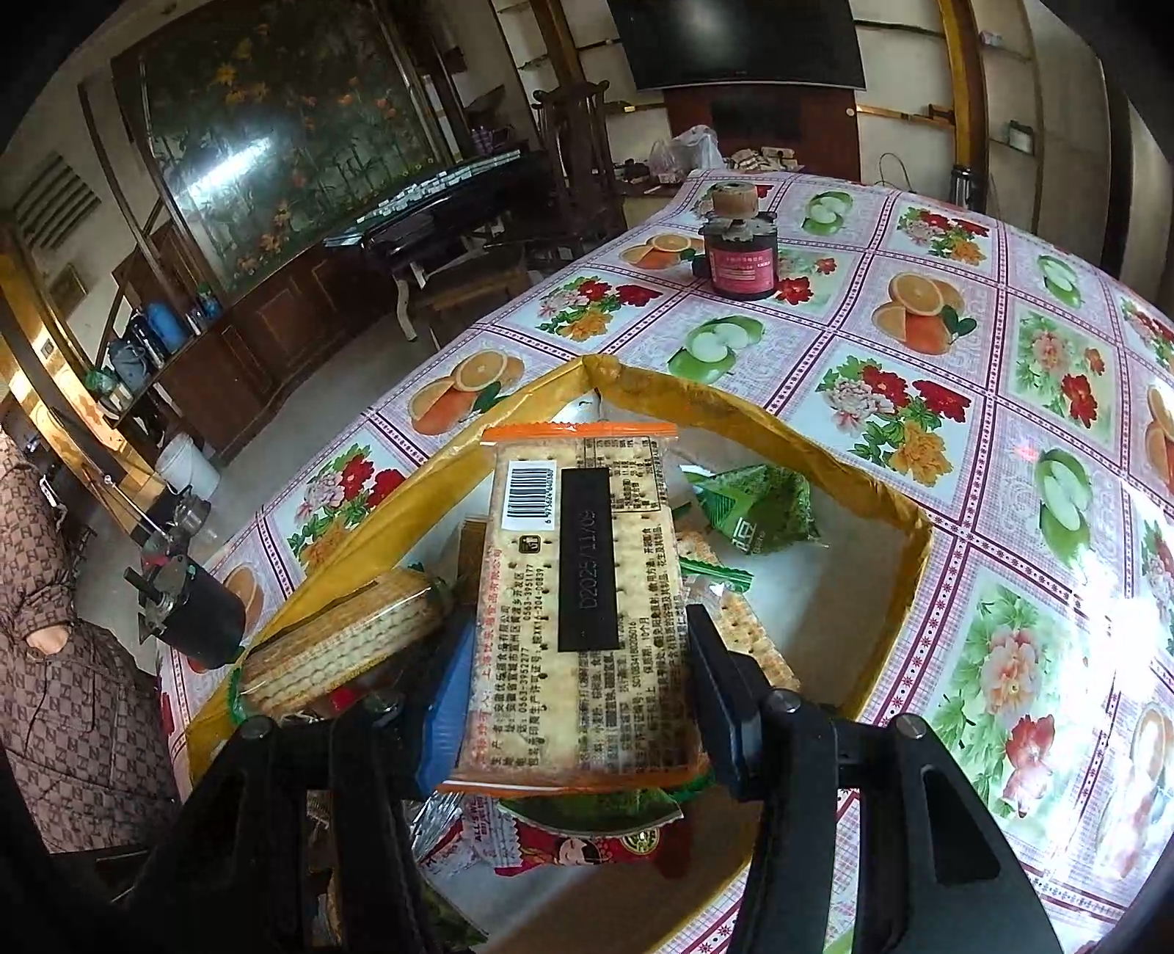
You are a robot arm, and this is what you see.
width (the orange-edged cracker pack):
5.1 cm.
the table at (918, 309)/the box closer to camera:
The box.
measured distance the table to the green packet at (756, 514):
23.9 cm.
